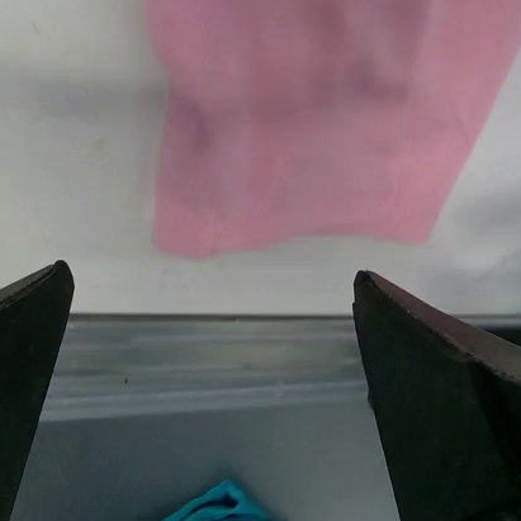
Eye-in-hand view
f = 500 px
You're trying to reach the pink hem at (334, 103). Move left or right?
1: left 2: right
2
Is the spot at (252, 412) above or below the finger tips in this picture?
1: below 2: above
1
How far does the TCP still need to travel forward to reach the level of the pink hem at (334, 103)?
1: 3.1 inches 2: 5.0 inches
2
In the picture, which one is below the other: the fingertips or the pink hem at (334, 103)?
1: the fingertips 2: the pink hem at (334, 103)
1
